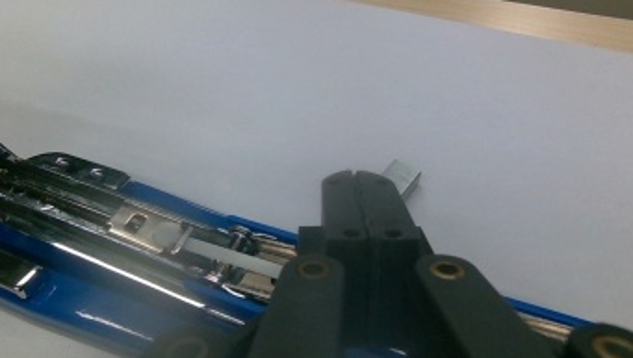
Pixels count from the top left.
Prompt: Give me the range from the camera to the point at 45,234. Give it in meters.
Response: 0.13

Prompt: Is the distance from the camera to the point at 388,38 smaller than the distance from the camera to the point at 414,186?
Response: no

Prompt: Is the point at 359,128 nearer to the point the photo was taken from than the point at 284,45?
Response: yes

